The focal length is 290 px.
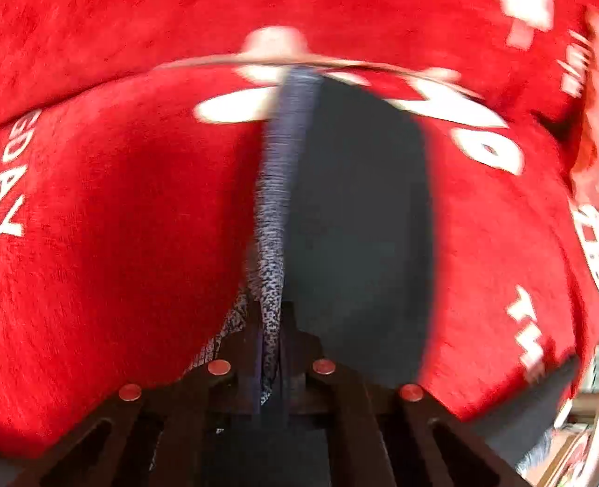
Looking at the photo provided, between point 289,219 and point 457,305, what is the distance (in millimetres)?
136

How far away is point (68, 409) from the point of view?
9.2 cm

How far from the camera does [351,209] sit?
0.574 ft

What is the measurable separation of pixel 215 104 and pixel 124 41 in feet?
0.260

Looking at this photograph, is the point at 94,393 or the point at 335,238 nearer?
the point at 94,393

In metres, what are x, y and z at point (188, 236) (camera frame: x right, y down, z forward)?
(-0.057, -0.003, 0.141)

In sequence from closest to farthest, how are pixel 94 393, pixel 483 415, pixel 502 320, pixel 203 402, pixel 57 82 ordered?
pixel 203 402 < pixel 94 393 < pixel 57 82 < pixel 483 415 < pixel 502 320

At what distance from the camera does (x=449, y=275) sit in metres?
0.188

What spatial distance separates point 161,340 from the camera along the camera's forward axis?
12.2 centimetres

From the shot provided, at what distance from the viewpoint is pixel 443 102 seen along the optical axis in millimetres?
260

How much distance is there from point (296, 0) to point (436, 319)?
0.742 ft

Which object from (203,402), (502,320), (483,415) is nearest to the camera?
(203,402)

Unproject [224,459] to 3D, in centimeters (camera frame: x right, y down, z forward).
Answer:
(-3.5, 11.0, 11.2)

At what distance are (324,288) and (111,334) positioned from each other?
11.4cm

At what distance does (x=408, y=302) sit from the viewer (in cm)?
16.9

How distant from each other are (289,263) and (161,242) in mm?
68

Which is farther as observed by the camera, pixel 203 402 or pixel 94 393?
pixel 94 393

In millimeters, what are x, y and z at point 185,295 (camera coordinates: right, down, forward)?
(-56, 26, 132)

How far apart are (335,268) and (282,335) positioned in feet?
0.226

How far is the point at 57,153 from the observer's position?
0.127m

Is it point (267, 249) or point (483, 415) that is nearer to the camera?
point (267, 249)

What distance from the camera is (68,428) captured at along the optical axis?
0.088 metres

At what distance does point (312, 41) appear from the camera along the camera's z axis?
7.00 inches
